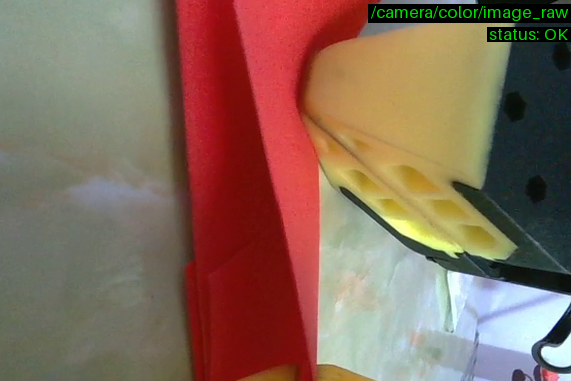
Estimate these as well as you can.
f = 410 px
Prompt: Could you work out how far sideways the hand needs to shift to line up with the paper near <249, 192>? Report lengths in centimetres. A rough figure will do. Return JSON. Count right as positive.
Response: {"right_cm": -1}

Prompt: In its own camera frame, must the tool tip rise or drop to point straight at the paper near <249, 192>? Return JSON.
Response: {"result": "up"}

